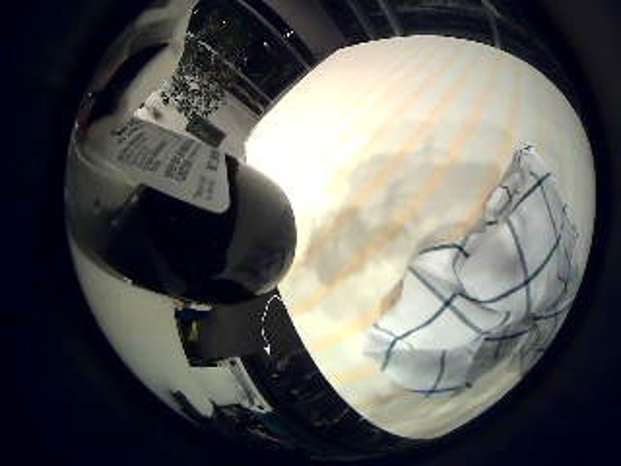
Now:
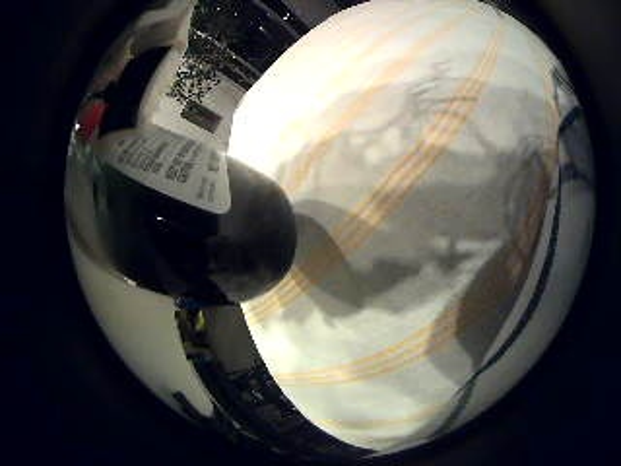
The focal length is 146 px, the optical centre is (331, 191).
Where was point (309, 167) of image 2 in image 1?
[334, 236]
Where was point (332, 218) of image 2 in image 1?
[346, 262]
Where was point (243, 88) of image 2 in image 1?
[249, 108]
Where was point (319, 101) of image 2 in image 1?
[336, 190]
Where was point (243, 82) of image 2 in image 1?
[249, 102]
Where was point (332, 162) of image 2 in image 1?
[346, 236]
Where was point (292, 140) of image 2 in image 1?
[321, 214]
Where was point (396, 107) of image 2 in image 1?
[378, 213]
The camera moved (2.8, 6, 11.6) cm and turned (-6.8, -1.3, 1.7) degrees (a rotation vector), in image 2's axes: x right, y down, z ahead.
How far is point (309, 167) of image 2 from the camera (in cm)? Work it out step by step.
In image 1: (334, 236)
Lens distortion: small
With the camera's turn undone = (334, 236) rotated by (6.8, 1.3, -1.7) degrees = (338, 217)
Shift in y = 217 - 167 = 50 px
Pixels from centre = 217 - 191 = 26 px
Depth = (focal length × move down - pixels from centre × move ahead) / shift = (146 × 6 - 26 × 11.6) / 50 = (876 - 301.6) / 50 = 574.4 / 50 = 11.5 cm
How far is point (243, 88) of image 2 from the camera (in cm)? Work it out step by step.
In image 1: (249, 108)
Lens distortion: too large to triangulate
Depth ≈ 201.2 cm
